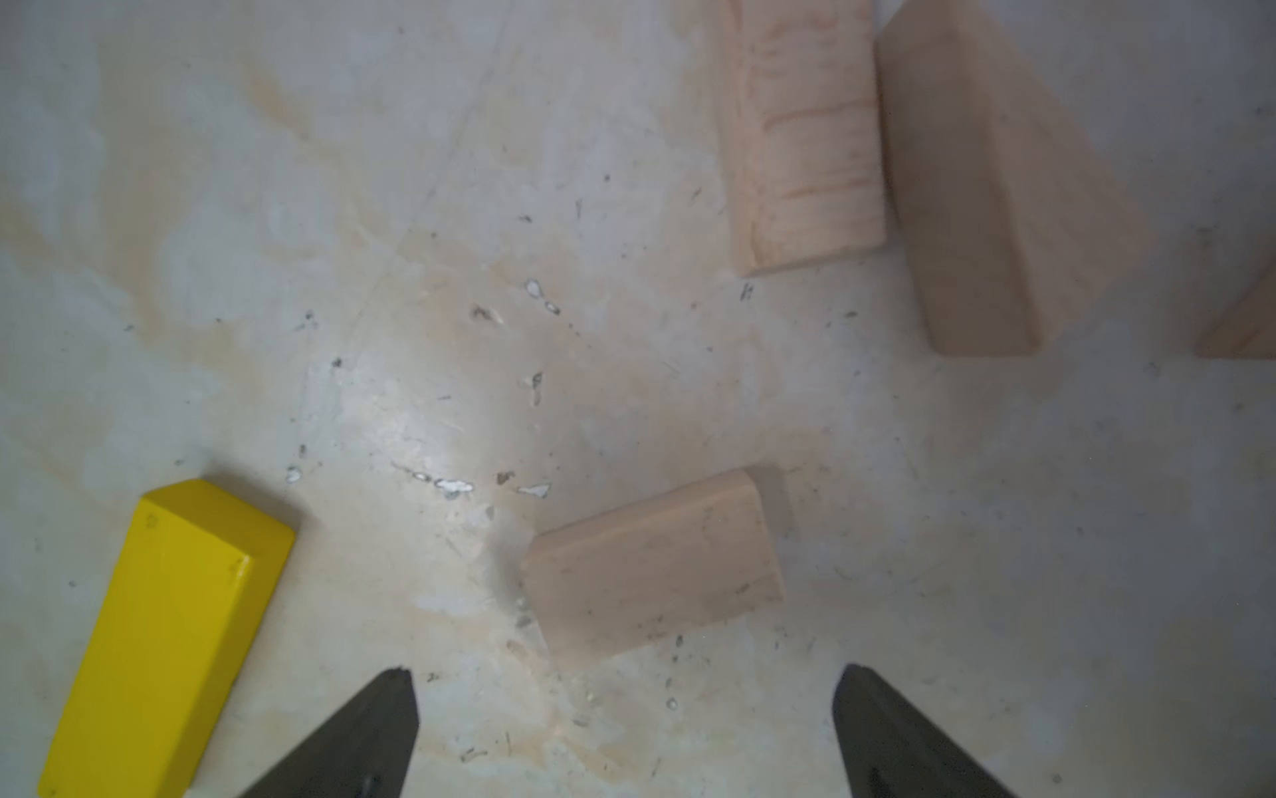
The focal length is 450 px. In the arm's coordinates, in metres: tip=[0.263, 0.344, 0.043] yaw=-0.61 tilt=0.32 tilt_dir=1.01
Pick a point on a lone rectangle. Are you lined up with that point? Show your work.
Lone rectangle: pixel (652, 566)
Going straight down, the gripper lands at: (634, 628)
Gap right in the image ≈ 0.004 m
Gap up in the image ≈ 0.015 m
Image right, in the arm's axes = (cos(yaw), sin(yaw)) = (cos(-0.61), sin(-0.61)) = (0.820, -0.573)
Image up, in the arm's axes = (-sin(yaw), cos(yaw)) = (0.573, 0.820)
Move = gap right × image right + gap up × image up = 0.004 × (0.820, -0.573) + 0.015 × (0.573, 0.820) = (0.012, 0.010) m
Goal = tip + move = (0.263, 0.344) + (0.012, 0.010) = (0.275, 0.354) m
Length of the move = √(0.012² + 0.010²) = 0.016 m
Lined up (within 0.02 m)? 0.016 < 0.02, so yes
